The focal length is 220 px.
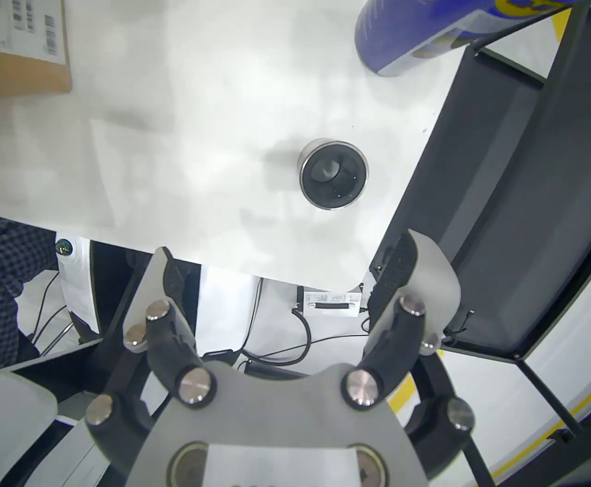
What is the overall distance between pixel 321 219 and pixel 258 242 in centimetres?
8.0

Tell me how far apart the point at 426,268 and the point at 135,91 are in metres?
0.283

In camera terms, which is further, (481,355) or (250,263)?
(481,355)

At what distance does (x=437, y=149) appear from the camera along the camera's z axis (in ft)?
2.227

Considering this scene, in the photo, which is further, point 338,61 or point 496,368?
point 496,368

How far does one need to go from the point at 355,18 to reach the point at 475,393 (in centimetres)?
192.6

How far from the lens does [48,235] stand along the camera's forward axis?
1.981 ft

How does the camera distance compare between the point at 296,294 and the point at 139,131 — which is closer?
the point at 139,131

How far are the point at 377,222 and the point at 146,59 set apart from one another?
11.16 inches

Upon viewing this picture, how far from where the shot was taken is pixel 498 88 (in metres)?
0.631

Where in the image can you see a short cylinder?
(333, 174)

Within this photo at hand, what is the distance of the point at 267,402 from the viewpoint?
56mm

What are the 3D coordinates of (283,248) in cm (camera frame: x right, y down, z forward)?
(-0.6, 1.7, 27.1)

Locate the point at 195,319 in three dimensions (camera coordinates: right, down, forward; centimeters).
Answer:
(-27.0, 24.9, 64.0)

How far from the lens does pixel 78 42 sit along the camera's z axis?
187 mm

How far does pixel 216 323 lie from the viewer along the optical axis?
2.081 feet

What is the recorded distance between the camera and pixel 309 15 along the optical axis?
17.5cm

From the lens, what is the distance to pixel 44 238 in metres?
0.595
